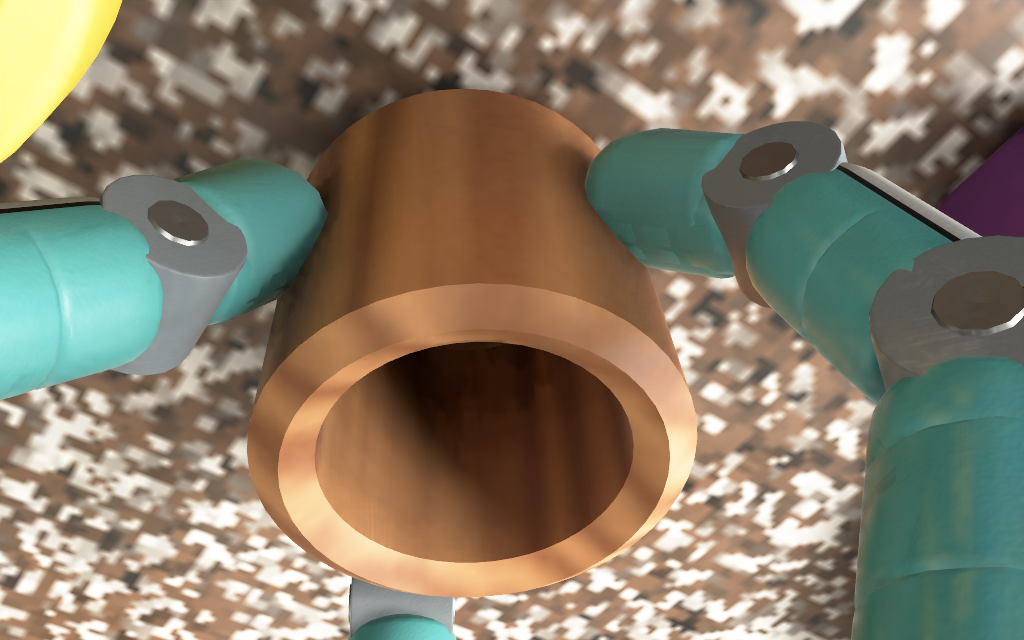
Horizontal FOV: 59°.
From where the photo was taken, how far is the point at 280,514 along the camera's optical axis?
4.48 inches

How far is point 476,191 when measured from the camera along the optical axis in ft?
0.364

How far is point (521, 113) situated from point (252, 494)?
0.105 metres

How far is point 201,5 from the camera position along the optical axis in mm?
129

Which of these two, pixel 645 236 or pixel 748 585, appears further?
pixel 748 585

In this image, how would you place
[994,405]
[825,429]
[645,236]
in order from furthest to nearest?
[825,429], [645,236], [994,405]

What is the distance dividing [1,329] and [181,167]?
72 mm

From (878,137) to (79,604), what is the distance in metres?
0.197

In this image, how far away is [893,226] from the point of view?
0.086m

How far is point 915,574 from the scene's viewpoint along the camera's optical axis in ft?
0.203

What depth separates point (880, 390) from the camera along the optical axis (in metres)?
0.085

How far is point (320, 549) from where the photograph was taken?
0.384 feet

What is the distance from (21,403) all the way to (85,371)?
0.321ft

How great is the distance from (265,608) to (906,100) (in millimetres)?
174

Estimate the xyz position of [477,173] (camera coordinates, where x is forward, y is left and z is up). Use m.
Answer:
(0.115, 0.004, 0.019)

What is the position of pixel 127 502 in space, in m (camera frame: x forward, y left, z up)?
(0.189, 0.081, -0.038)

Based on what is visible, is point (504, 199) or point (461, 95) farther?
point (461, 95)

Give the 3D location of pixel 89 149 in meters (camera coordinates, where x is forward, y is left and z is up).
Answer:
(0.142, 0.067, 0.027)

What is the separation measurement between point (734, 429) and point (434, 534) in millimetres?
81

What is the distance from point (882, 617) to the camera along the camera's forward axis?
0.202 ft

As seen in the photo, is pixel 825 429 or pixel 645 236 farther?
pixel 825 429

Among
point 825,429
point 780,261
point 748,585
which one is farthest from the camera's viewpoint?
point 748,585

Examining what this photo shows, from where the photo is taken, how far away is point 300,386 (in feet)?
0.329
